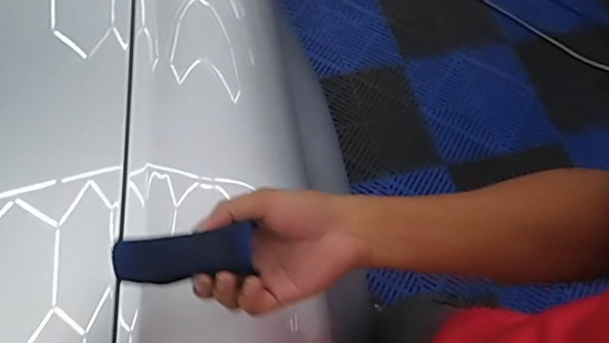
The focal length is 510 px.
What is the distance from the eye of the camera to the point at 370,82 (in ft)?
5.646

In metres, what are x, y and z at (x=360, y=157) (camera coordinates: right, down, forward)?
(0.176, -0.043, 1.598)

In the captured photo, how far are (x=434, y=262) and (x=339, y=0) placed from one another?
1636 mm

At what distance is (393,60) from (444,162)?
0.403m

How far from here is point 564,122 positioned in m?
1.731

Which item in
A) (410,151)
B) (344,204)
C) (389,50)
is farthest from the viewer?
(389,50)

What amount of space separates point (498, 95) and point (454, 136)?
0.744 ft

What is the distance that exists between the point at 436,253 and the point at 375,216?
6.1 cm

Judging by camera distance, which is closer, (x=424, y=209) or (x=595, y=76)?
(x=424, y=209)

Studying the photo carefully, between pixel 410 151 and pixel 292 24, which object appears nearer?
pixel 410 151

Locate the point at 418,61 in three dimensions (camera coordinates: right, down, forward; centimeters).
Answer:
(40.0, -38.7, 180.2)

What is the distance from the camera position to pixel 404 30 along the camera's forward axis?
1822mm

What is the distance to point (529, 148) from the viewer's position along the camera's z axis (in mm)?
1621

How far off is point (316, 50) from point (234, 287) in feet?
4.985

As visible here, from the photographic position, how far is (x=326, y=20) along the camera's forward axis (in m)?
1.852

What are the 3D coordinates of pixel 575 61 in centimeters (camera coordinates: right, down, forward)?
(91.9, -37.3, 173.8)

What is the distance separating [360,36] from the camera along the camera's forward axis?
72.12 inches

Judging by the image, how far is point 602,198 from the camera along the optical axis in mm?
402

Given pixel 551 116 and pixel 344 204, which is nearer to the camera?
pixel 344 204

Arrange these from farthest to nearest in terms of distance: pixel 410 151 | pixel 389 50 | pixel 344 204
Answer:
pixel 389 50, pixel 410 151, pixel 344 204

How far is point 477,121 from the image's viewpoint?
5.517 ft

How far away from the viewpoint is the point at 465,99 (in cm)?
172.4

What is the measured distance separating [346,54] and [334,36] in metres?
0.092
